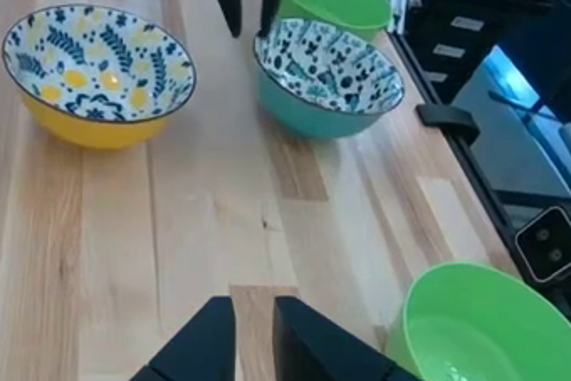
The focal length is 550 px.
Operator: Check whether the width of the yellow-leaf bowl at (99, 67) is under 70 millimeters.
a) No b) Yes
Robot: a
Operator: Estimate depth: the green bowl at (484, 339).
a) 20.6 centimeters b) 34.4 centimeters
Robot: b
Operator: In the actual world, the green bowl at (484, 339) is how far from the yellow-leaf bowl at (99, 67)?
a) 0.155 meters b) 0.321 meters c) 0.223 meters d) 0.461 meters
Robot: b
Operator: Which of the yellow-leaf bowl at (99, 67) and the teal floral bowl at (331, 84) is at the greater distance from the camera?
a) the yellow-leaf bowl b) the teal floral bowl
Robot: b
